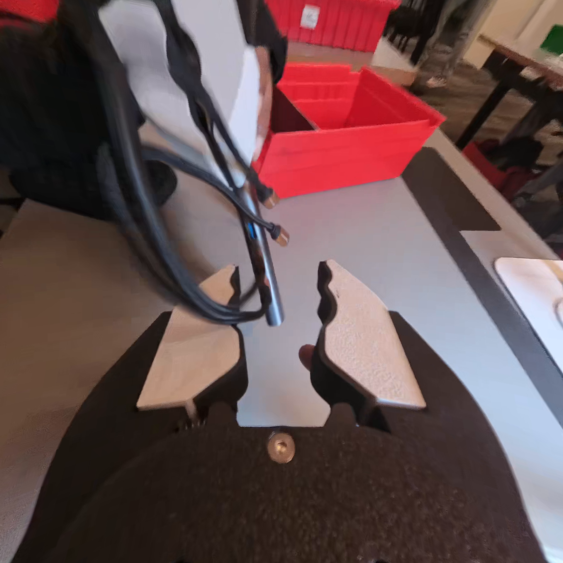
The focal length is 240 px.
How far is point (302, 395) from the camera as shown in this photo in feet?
0.711

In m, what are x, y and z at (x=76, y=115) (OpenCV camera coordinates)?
(-0.200, -0.162, 0.230)

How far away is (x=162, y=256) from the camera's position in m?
0.070

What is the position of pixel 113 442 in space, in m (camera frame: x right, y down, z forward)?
(-0.038, 0.037, 0.054)

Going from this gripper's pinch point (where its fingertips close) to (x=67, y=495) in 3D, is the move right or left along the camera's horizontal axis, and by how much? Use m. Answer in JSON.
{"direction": "left", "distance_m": 0.041}

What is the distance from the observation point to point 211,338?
80 mm

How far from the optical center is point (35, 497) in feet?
0.521

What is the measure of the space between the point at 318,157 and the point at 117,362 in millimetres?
324

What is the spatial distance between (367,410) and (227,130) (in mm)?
123

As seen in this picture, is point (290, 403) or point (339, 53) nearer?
point (290, 403)

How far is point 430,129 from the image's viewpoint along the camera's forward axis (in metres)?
0.347

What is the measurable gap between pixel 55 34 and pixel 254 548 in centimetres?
33.5

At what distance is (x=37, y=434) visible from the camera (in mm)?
176

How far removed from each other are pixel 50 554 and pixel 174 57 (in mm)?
164

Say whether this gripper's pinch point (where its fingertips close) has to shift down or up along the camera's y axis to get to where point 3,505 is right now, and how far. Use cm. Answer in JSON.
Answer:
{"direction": "down", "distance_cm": 15.5}

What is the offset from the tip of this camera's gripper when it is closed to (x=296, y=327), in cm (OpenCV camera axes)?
(1.6, 5.8, 10.8)

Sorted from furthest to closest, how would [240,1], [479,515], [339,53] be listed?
[339,53], [240,1], [479,515]

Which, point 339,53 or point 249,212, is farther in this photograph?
point 339,53

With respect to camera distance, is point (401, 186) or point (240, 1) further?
point (401, 186)

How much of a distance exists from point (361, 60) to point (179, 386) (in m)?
0.856

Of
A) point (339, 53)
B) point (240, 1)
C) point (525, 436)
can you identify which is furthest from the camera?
point (339, 53)

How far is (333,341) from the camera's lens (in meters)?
0.079

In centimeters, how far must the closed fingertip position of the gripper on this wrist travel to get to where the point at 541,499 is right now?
29.9

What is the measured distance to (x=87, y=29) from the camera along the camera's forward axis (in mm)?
109

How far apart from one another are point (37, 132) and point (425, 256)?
18.78 inches

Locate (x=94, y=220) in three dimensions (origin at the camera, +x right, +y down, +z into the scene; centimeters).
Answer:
(-22.9, -7.5, 28.9)

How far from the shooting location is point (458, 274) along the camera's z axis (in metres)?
0.328
